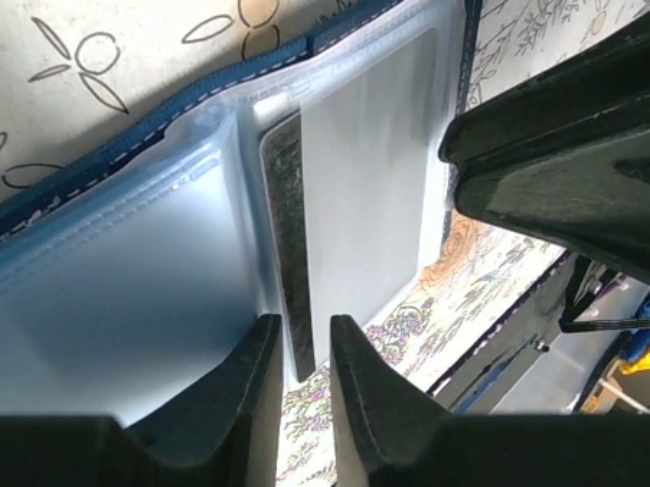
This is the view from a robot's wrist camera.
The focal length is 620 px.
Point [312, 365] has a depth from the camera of 171 millimetres.
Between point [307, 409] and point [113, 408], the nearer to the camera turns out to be point [113, 408].
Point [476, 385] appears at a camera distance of 383 millimetres.
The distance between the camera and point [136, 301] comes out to 111 millimetres.
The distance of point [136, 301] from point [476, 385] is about 310 millimetres.
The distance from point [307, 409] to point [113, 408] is 108 millimetres.
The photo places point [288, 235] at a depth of 133 millimetres.
